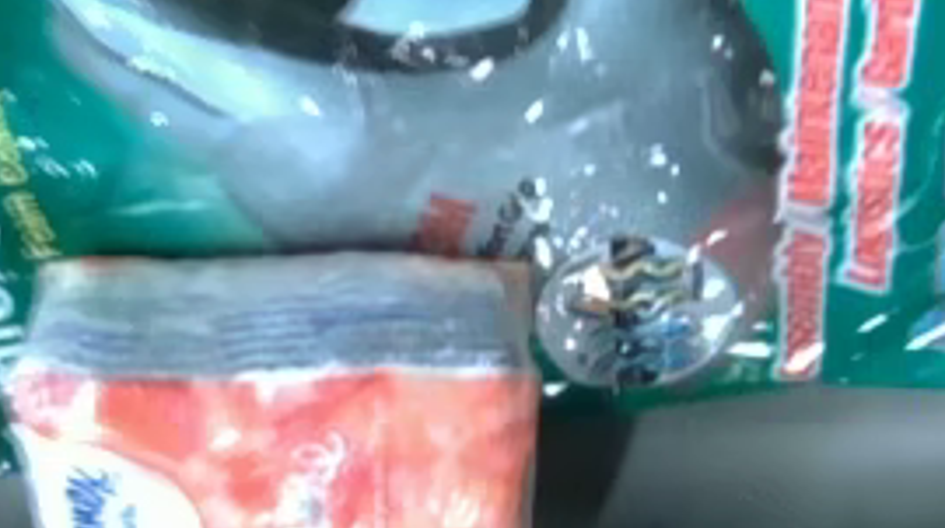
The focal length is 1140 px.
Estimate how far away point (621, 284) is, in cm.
17.8
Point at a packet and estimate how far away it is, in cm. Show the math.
Location: (271, 403)
Edge pixels: (16, 434), (534, 427)
Size in pixels = √((534 - 16)² + (434 - 427)²) = 518 px
Actual size ≈ 7.3 cm
Distance = focal length × actual size / size in pixels = 1140 × 7.3 / 518 = 16.1 cm
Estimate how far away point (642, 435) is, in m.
0.20
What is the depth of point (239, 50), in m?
0.15
